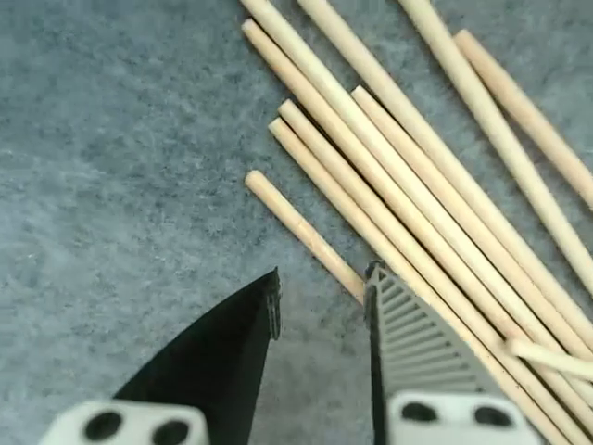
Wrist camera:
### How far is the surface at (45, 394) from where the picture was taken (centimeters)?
~15.3 centimeters

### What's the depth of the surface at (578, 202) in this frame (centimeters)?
~12.6 centimeters

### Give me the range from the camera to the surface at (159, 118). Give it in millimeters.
~119 millimeters

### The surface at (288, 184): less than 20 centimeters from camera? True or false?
true

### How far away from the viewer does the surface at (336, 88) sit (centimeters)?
~11.3 centimeters

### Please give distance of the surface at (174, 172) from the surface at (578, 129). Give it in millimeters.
~117 millimeters

